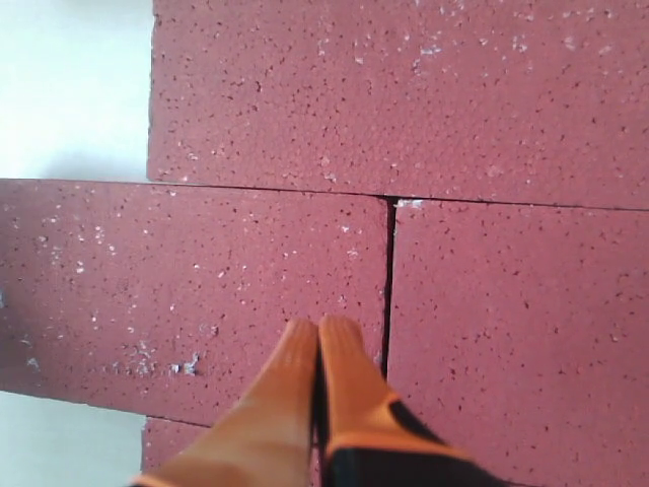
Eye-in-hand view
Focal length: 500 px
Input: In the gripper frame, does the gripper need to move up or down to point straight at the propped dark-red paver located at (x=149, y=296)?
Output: Down.
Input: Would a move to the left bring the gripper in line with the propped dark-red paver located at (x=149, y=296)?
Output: Yes.
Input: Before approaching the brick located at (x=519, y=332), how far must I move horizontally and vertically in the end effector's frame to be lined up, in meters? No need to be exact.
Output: Right: 0.09 m, down: 0.05 m.
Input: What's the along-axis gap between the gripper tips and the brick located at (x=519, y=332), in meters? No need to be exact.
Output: Roughly 0.08 m.
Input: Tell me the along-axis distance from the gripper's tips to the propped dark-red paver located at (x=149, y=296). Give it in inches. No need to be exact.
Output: Roughly 5 in.
